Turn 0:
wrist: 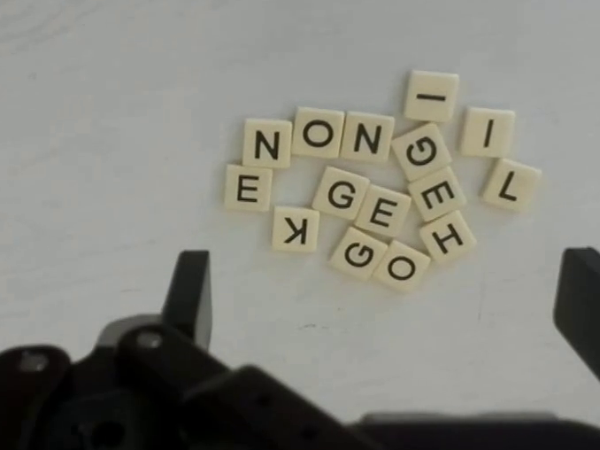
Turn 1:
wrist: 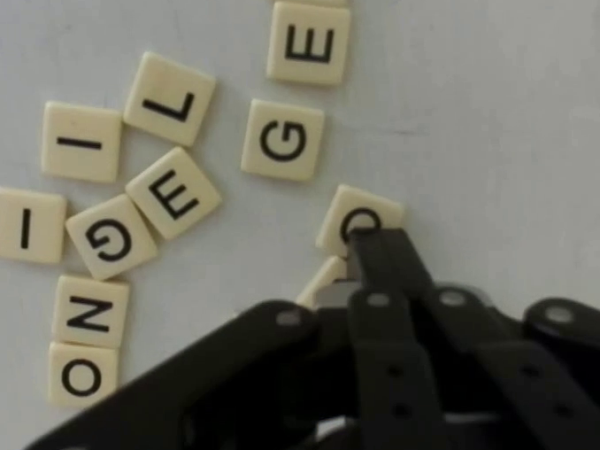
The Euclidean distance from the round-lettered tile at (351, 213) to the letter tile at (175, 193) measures 4.8 centimetres.
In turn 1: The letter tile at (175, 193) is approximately 2.0 centimetres in width.
